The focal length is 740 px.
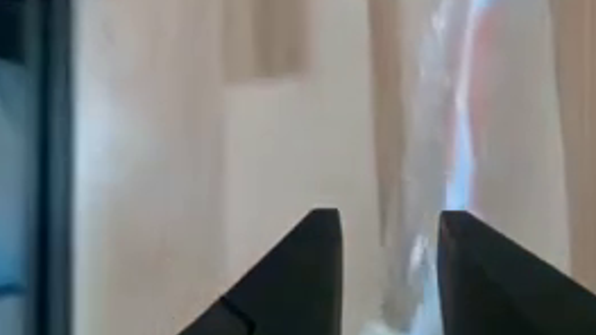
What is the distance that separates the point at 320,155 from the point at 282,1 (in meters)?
0.043

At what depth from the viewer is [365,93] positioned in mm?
183

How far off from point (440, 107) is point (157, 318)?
0.098m

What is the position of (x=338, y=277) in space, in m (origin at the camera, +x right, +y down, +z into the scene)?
(0.005, 0.013, 0.093)

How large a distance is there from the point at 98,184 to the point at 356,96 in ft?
0.280

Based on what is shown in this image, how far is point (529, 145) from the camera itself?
0.164 m

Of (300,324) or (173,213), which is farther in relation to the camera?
(173,213)

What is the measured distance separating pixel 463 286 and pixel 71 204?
0.161 metres

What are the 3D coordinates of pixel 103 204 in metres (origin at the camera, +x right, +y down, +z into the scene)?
(-0.057, 0.011, 0.219)

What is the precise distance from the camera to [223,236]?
0.200m

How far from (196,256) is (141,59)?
0.196ft

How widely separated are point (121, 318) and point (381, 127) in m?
0.094

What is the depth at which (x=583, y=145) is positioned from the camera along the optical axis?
6.23 inches

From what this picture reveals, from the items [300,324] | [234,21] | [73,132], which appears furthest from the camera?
[73,132]

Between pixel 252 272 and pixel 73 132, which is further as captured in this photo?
pixel 73 132

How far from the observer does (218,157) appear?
202 mm

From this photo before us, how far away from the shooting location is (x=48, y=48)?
0.231 m

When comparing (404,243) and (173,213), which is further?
(173,213)

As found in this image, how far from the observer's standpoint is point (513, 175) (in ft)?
0.542

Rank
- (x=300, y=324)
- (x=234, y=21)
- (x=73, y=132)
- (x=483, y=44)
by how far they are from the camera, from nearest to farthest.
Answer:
(x=300, y=324) < (x=483, y=44) < (x=234, y=21) < (x=73, y=132)

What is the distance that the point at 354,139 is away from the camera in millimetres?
183

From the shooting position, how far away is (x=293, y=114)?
192 mm

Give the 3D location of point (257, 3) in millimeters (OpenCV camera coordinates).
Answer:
(-11, -45, 199)
